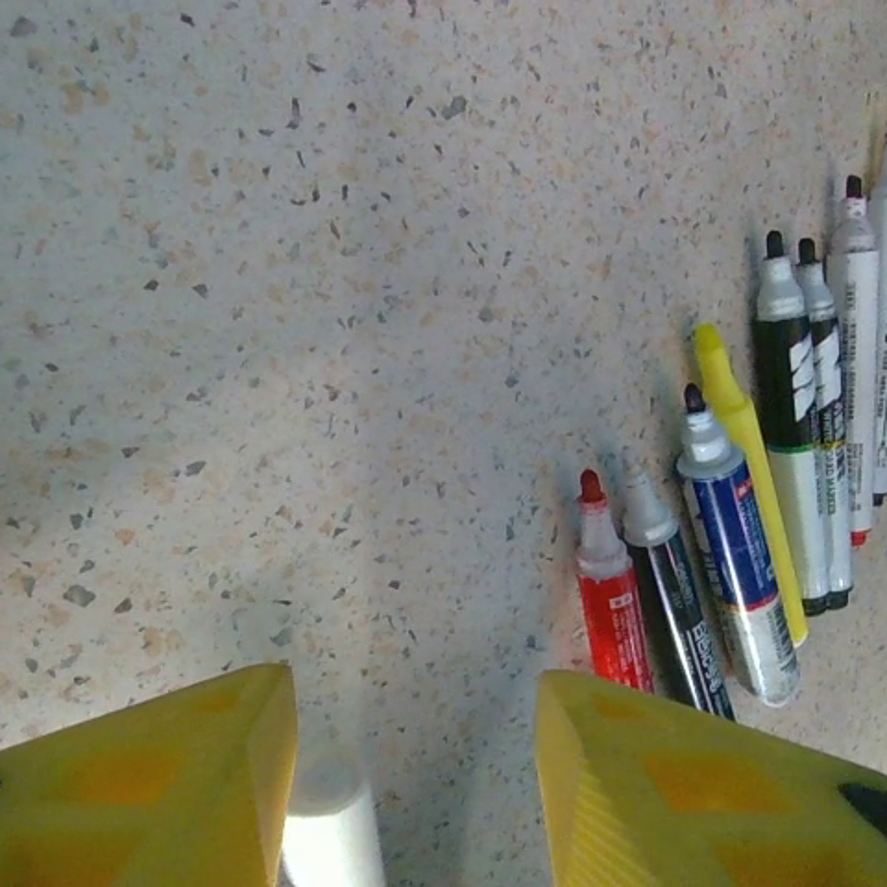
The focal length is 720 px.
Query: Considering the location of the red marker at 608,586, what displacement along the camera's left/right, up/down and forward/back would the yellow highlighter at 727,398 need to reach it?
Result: Left 41 millimetres, then down 49 millimetres, then back 25 millimetres.
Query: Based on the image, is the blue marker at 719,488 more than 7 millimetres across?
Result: Yes.
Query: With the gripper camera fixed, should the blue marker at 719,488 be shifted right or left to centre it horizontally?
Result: Left.
